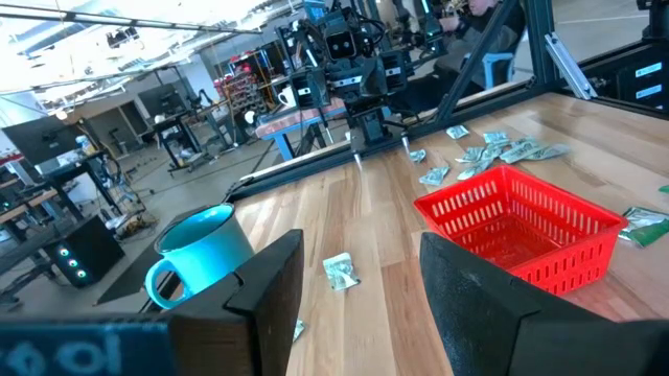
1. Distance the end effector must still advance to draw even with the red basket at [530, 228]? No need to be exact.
Approx. 21 cm
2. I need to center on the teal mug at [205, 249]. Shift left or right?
Left
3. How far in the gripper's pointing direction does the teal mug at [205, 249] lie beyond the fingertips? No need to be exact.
Approx. 27 cm
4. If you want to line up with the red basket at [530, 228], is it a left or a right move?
Right
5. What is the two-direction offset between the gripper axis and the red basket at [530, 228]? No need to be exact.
Right by 19 cm, then down by 10 cm
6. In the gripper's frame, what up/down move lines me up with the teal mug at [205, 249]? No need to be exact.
Down by 15 cm
